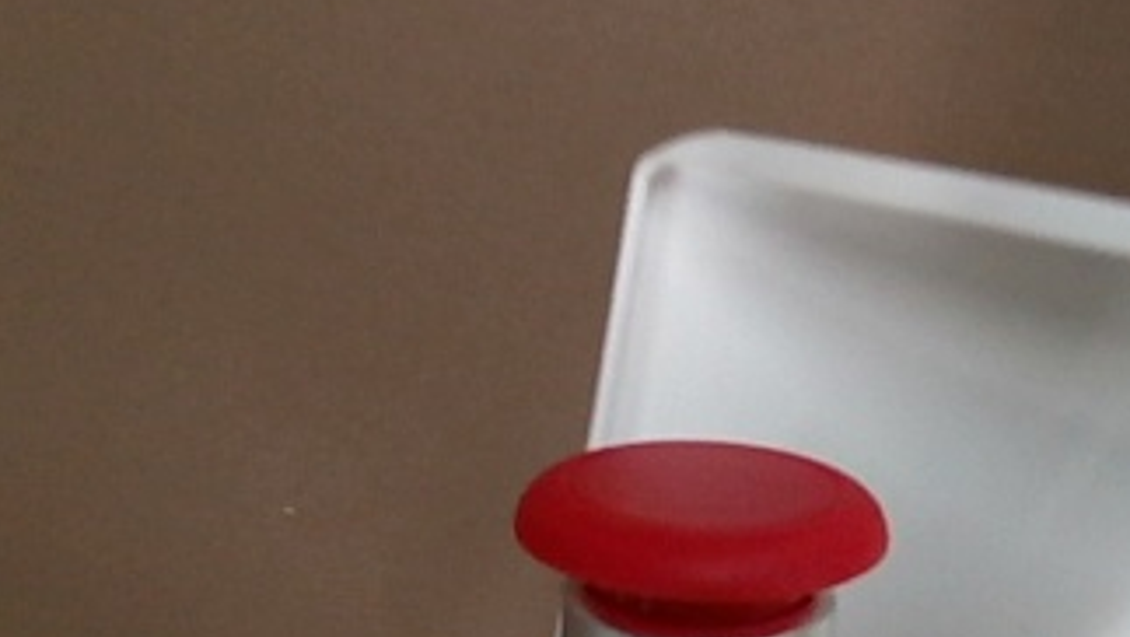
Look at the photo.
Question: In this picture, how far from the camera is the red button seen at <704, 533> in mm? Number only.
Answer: 134

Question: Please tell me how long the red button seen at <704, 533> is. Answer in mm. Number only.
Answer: 37

